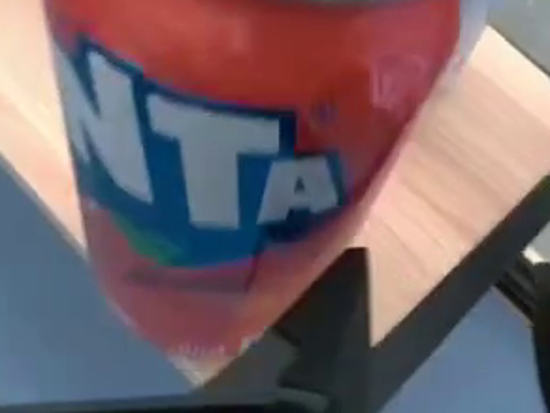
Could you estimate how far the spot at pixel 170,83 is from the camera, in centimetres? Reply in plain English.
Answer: Its depth is about 8.2cm.
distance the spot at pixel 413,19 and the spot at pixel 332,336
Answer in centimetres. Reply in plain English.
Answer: About 4.3cm apart.
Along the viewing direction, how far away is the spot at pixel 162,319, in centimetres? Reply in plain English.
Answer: Maybe 13.6cm.
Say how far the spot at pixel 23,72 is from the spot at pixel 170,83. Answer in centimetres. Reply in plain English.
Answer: That's roughly 13.6cm.
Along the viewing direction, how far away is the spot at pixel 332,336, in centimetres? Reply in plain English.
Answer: Estimated at 7.5cm.
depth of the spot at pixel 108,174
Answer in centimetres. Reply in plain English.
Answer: The camera is 10.5cm from the spot at pixel 108,174.
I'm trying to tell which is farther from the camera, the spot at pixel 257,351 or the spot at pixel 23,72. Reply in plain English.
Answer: the spot at pixel 23,72
